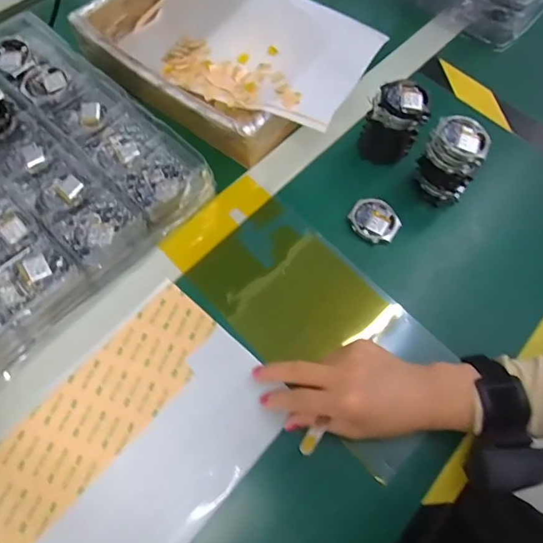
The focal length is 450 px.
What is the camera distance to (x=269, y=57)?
0.490m

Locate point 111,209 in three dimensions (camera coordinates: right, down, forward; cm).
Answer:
(-14.9, -5.9, 41.7)

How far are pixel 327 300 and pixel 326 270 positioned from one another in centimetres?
2.9

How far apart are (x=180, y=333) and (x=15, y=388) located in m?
0.144

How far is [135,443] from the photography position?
37.4 centimetres

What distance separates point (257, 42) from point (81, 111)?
21.0cm

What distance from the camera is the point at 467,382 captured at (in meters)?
0.358

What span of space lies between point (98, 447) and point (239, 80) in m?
0.385

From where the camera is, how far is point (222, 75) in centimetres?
48.9

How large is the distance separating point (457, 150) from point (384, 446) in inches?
10.46

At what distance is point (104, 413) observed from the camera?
0.381 meters

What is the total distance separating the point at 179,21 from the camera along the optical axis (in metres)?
0.547

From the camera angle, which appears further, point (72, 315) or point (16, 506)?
point (72, 315)

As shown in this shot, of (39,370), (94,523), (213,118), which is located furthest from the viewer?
(213,118)

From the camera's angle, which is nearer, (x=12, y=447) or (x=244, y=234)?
(x=12, y=447)

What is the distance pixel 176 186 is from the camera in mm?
427

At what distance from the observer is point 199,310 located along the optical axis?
418 mm

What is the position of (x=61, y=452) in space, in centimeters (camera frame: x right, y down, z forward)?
(-16.8, 14.5, 36.8)

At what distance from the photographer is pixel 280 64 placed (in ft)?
1.596

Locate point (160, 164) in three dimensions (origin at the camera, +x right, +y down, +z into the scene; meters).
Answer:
(-0.108, -0.106, 0.436)

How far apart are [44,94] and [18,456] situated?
34.6 centimetres

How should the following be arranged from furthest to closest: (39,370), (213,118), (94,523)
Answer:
1. (213,118)
2. (39,370)
3. (94,523)

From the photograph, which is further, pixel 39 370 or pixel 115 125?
pixel 115 125
